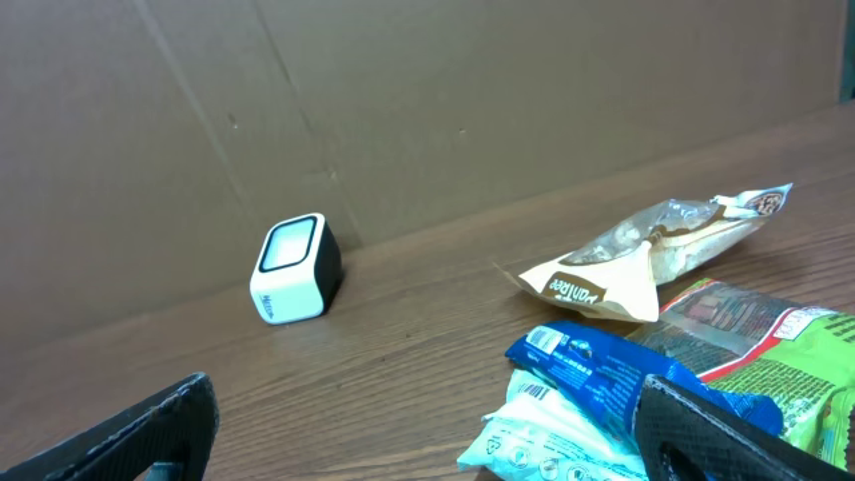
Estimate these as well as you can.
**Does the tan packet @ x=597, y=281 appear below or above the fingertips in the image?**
Above

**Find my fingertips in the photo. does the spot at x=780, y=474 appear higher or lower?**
Lower

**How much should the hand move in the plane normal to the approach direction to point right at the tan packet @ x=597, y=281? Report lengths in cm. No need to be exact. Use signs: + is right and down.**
13, 10

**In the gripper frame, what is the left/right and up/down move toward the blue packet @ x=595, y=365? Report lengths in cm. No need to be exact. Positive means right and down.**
10, 10

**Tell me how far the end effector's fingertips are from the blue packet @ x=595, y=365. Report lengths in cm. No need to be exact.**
19

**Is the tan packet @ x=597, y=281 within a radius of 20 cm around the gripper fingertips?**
No

